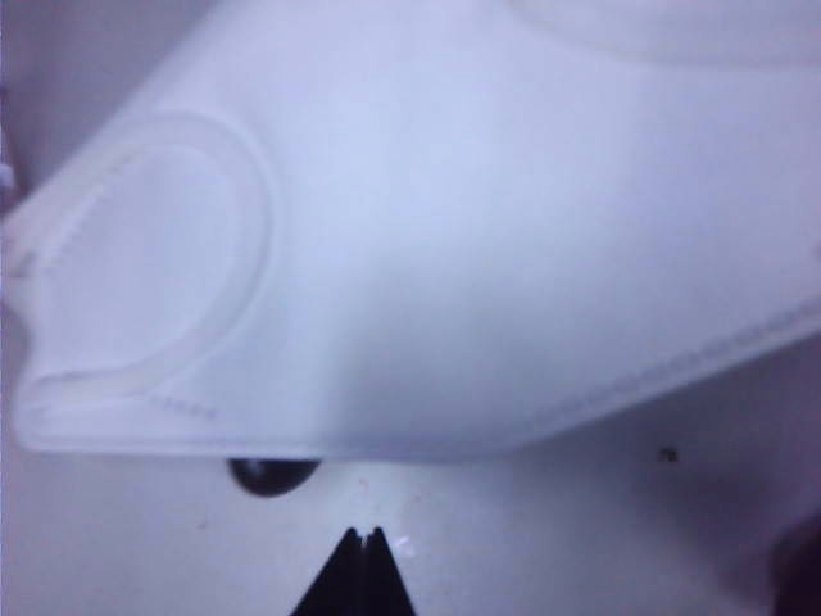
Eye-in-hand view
The estimate for the length of the cherry is 1.4 cm.
From the viewpoint of this photo, the white mask is 11.7 cm away.
